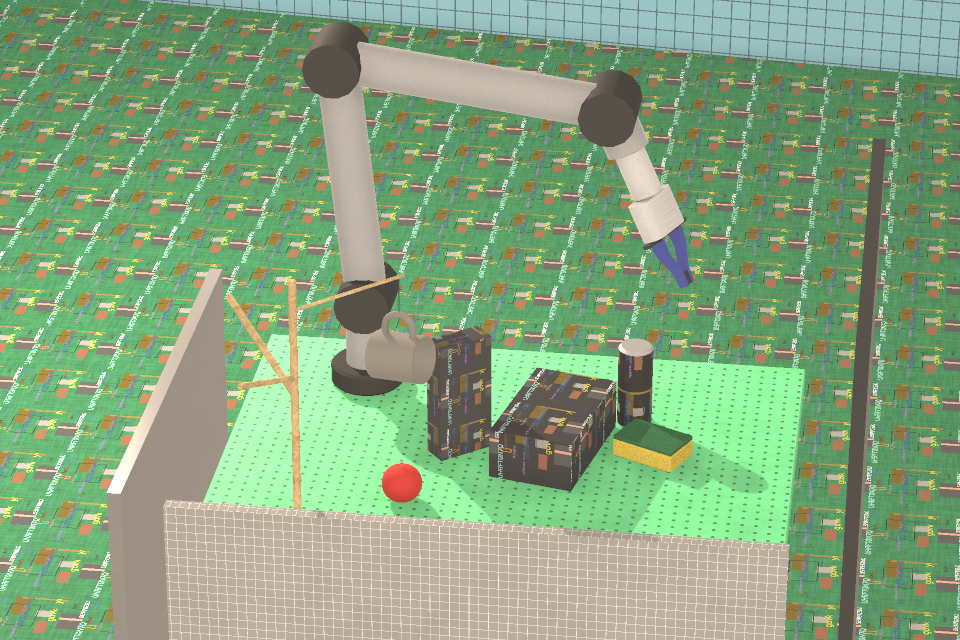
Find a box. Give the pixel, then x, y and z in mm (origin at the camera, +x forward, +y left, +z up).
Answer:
[460,394], at (5185, 29, -111)

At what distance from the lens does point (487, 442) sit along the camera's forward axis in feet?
17.230

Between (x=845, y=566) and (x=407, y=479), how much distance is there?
2.216 ft

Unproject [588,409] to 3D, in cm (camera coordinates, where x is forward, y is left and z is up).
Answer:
(519.7, -16.2, -13.4)

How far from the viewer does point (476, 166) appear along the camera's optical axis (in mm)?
7648

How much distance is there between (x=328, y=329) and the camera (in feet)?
22.810

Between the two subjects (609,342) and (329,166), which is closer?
(329,166)

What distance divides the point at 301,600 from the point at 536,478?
438 mm

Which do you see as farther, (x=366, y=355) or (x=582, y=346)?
(x=582, y=346)

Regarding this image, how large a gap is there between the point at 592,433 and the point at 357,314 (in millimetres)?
425

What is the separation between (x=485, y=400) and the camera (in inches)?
205.37

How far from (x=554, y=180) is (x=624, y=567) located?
2.837m

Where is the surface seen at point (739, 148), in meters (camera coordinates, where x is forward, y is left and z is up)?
(7.738, -0.578, 0.382)

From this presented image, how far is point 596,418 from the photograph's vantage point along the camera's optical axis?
5205 millimetres

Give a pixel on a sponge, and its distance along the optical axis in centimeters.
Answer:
(652, 445), 519.2 centimeters

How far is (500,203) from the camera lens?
7479 mm

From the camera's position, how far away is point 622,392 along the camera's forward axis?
5281 mm

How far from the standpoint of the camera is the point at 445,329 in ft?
22.814

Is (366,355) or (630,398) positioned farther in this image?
(630,398)
